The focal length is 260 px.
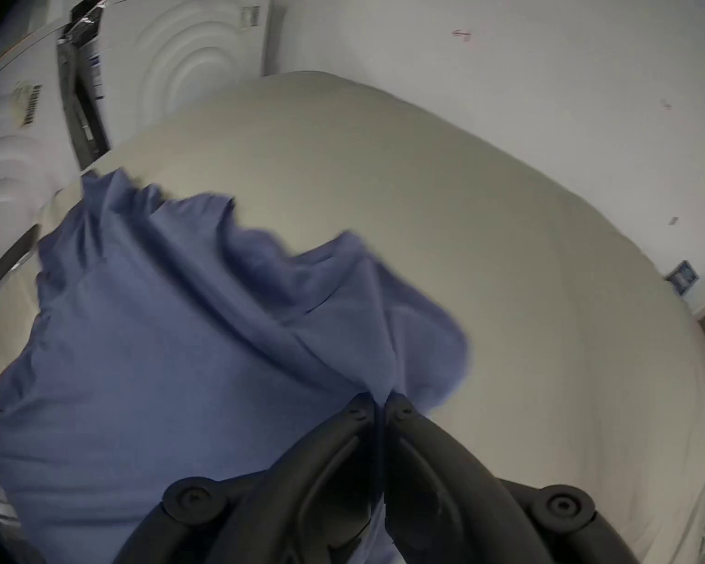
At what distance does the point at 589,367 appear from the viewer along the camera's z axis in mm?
216

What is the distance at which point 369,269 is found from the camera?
8.40 inches

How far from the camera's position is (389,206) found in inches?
12.04

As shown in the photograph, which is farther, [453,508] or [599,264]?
[599,264]

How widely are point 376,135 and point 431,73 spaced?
43.9 cm

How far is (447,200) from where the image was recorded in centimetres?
34.2

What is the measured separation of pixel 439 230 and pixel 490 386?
0.612 feet

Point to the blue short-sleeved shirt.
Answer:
[157, 362]

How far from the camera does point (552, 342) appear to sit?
23.0 cm

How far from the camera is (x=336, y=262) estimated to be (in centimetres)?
21.7

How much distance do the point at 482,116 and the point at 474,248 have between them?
0.612 meters

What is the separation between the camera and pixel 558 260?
12.78 inches

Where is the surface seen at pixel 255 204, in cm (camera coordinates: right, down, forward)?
(-10.8, -8.5, 27.0)

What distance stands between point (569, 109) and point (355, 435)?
0.905 metres

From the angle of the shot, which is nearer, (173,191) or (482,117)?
(173,191)

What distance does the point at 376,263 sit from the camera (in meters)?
0.221

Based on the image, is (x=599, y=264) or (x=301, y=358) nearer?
(x=301, y=358)

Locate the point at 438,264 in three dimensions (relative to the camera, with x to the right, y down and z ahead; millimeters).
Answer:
(90, -19, 265)
